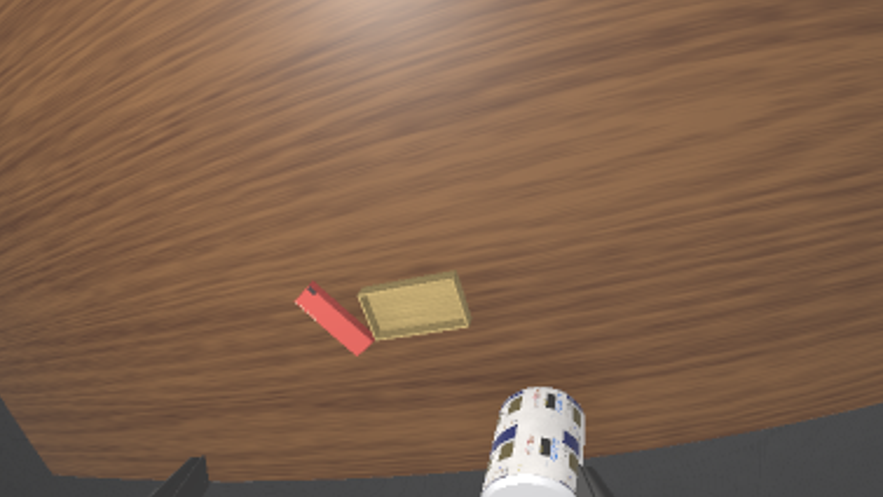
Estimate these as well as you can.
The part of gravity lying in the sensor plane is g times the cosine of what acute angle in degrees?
62°
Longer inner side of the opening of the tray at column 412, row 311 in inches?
3.1 in
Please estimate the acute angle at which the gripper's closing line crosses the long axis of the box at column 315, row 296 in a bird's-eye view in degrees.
41°
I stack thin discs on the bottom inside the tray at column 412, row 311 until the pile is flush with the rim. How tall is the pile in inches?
0.5 in
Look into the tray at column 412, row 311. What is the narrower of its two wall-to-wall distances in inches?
1.6 in
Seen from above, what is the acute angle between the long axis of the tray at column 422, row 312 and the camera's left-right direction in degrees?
17°
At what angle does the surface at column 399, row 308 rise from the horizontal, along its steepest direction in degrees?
0°
